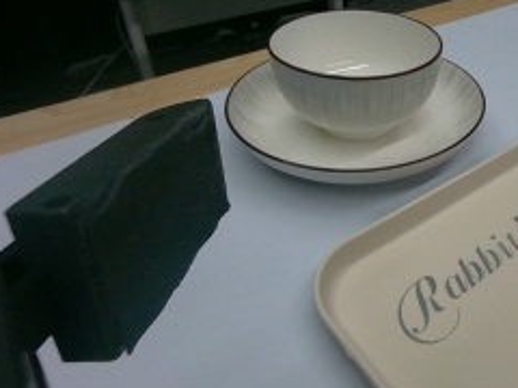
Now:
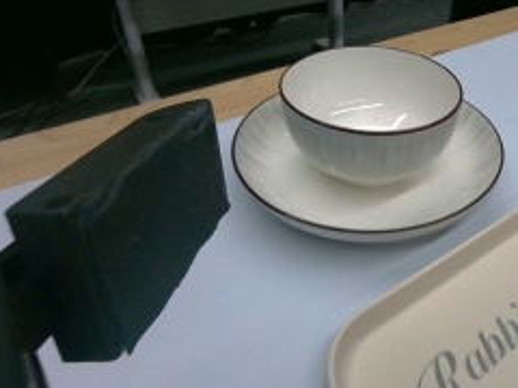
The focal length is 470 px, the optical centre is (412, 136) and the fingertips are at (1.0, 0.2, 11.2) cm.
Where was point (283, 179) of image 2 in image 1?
[276, 135]
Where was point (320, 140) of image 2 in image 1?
[306, 92]
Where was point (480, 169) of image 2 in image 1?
[463, 121]
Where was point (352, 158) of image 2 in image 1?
[337, 106]
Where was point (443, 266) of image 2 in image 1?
[423, 204]
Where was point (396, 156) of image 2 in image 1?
[378, 102]
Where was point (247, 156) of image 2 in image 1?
[241, 115]
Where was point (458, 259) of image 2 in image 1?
[440, 198]
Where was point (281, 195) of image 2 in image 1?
[274, 147]
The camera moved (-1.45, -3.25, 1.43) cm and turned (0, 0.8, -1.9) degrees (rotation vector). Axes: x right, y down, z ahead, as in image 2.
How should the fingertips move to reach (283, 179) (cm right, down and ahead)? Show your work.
In image 1: (276, 135)
Lens distortion: small
Corrected for the turn = (276, 135) rotated by (0, -0.8, 1.9) degrees = (269, 130)
Parallax in y = 130 − 179 = -49 px
Pixels from centre = 130 − 136 = -6 px
Depth = (focal length × move down − pixels from centre × move ahead) / parallax = (470 × (-3.25) − (-6) × 1.43) / (-49) = (-1527.5 − (-8.58)) / (-49) = -1518.92 / (-49) = 31.0 cm
Right of the camera = (x − centre x) × depth / focal length = (283 − 412) × 31.0 / 470 = -8.5 cm
Down from the camera = (y − centre y) × depth / focal length = (179 − 136) × 31.0 / 470 = 2.8 cm
From the fingertips = (right, down, depth) − fingertips = (-8.5, 2.8, 31.0) − (1.0, 0.2, 11.2) = (-9.5, 2.6, 19.8) cm
Would closing now pinch that exact spot? no
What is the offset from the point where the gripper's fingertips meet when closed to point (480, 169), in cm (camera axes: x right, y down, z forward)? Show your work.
In image 1: (463, 121)
Lens distortion: small
Corrected for the turn = (463, 121) rotated by (0, -0.8, 1.9) degrees = (457, 123)
Parallax in y = 123 − 169 = -46 px
Pixels from centre = 123 − 136 = -13 px
Depth = (focal length × move down − pixels from centre × move ahead) / parallax = (470 × (-3.25) − (-13) × 1.43) / (-46) = (-1527.5 − (-18.59)) / (-46) = -1508.91 / (-46) = 32.8 cm
Right of the camera = (x − centre x) × depth / focal length = (480 − 412) × 32.8 / 470 = 4.7 cm
Down from the camera = (y − centre y) × depth / focal length = (169 − 136) × 32.8 / 470 = 2.3 cm
From the fingertips = (right, down, depth) − fingertips = (4.7, 2.3, 32.8) − (1.0, 0.2, 11.2) = (3.7, 2.1, 21.6) cm
Would closing now pinch that exact spot? no
